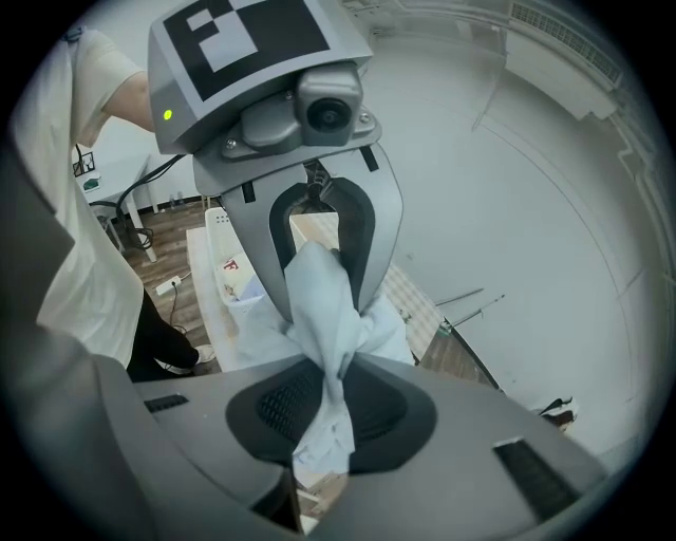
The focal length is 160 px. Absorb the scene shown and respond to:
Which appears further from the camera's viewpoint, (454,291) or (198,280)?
(454,291)

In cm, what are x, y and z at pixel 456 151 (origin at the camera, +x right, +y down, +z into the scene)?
(122.7, -119.5, 116.5)

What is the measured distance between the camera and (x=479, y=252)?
4.394 ft

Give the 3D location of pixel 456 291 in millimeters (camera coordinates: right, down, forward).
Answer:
(1420, 262, 1602)

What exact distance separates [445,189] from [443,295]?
1231 millimetres

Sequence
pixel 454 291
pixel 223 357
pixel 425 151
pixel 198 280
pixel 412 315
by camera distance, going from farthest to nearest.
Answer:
pixel 454 291 → pixel 425 151 → pixel 412 315 → pixel 198 280 → pixel 223 357

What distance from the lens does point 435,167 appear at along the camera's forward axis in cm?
137.6

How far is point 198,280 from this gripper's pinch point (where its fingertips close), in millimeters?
592

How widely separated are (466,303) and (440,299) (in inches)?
12.31

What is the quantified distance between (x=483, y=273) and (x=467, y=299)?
365 millimetres

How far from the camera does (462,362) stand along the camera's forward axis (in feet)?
4.994

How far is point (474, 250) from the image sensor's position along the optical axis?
1368 millimetres

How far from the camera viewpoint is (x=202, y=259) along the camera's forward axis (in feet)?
1.674

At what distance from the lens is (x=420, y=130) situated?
1303 mm

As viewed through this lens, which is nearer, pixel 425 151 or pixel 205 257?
pixel 205 257

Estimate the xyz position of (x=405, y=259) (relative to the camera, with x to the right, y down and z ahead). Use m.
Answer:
(0.906, -0.125, 1.991)

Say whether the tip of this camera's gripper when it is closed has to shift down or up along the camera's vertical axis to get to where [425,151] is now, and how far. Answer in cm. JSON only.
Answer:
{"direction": "up", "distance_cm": 134.3}

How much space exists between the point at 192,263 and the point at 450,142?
225.4cm

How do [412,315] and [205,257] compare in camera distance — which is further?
[412,315]

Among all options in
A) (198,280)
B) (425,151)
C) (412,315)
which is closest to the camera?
(198,280)

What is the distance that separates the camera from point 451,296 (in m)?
1.662

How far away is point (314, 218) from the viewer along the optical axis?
946 millimetres

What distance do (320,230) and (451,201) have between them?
1.494 m

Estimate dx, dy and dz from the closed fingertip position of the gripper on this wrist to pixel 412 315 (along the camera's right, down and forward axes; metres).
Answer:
(0.377, 0.173, 0.605)

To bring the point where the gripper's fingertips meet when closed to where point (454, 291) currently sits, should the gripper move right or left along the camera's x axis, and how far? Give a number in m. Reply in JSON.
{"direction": "right", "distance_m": 1.411}

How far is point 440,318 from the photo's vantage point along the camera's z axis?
2.548 feet

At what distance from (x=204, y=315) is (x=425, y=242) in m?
2.038
